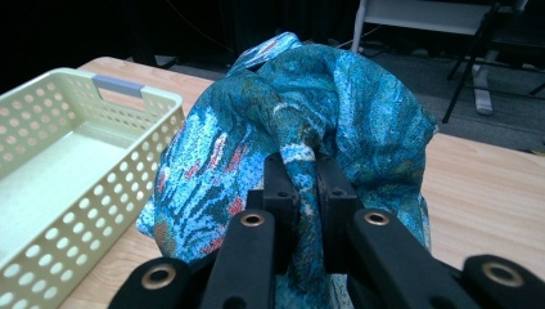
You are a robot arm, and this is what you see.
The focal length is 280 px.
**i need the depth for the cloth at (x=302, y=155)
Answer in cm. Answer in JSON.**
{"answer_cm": 8.7}

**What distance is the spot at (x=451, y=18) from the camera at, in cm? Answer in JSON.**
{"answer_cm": 159.6}

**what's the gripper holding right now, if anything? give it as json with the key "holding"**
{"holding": "blue patterned cloth"}

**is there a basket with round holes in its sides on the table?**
yes, there's a pale basket with round holes on the left.

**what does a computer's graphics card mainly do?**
it mainly renders the images and video that show up on the screen.

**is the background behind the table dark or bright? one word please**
dark

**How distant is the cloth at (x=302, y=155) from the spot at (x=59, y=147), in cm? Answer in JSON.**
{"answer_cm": 42.5}

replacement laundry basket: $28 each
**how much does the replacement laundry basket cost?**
$28 each

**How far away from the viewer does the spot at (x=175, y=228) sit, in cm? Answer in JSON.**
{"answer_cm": 9.9}

